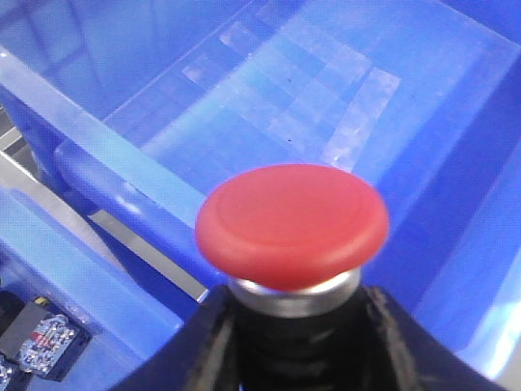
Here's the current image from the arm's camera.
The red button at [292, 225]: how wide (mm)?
38 mm
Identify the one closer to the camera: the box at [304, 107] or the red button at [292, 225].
the red button
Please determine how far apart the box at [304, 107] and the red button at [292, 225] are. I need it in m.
0.364 m
